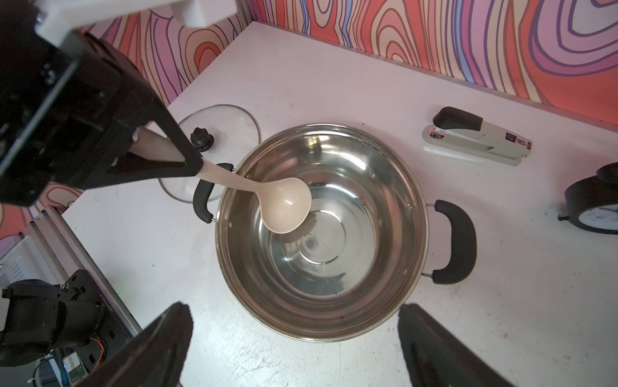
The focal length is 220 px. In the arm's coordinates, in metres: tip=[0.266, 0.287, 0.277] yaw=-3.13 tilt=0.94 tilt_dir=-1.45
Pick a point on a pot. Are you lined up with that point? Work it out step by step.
Pot: pixel (323, 281)
Where the gripper would land if lowered vertically: (321, 313)
Offset right in the picture: about -0.001 m
Offset up in the picture: about 0.042 m
Picture right, in the arm's axes = (cos(yaw), sin(yaw)) = (cos(-3.13), sin(-3.13)) = (-1.000, -0.012)
Picture up, in the arm's axes = (-sin(yaw), cos(yaw)) = (0.012, -1.000)
Move = offset right * picture right + offset up * picture up = -0.001 * (-1.000, -0.012) + 0.042 * (0.012, -1.000) = (0.002, -0.042) m
Goal = tip + move = (0.266, 0.287) + (0.002, -0.042) = (0.268, 0.245) m
Length of the move = sqrt(0.002^2 + (-0.042)^2) = 0.042 m
Lined up (within 0.02 m)? 0.042 >= 0.02, so no
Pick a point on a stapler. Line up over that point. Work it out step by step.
Stapler: pixel (460, 132)
Where the gripper would land if lowered vertically: (321, 313)
Offset right in the picture: about 0.244 m
Offset up in the picture: about 0.257 m
Picture right, in the arm's axes = (cos(yaw), sin(yaw)) = (cos(-3.13), sin(-3.13)) = (-1.000, -0.012)
Picture up, in the arm's axes = (-sin(yaw), cos(yaw)) = (0.012, -1.000)
Move = offset right * picture right + offset up * picture up = 0.244 * (-1.000, -0.012) + 0.257 * (0.012, -1.000) = (-0.241, -0.260) m
Goal = tip + move = (0.266, 0.287) + (-0.241, -0.260) = (0.025, 0.027) m
Length of the move = sqrt((-0.241)^2 + (-0.260)^2) = 0.355 m
Lined up to begin with (within 0.02 m)? 0.355 >= 0.02, so no
